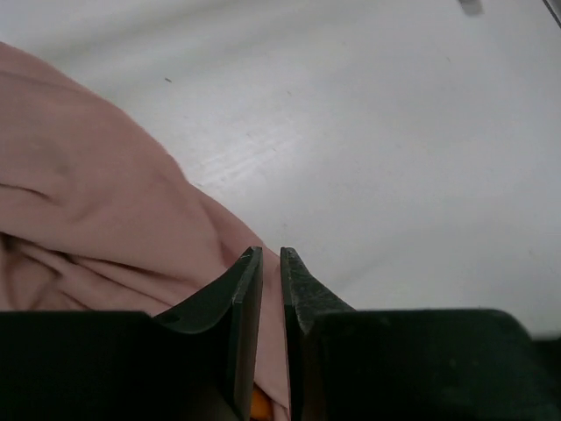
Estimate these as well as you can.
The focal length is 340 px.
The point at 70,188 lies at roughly 247 mm from the camera.
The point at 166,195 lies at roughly 259 mm from the camera.
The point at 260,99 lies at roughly 324 mm from the camera.
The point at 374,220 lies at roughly 327 mm from the camera.
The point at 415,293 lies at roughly 322 mm from the camera.
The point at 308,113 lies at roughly 332 mm from the camera.
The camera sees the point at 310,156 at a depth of 325 mm.
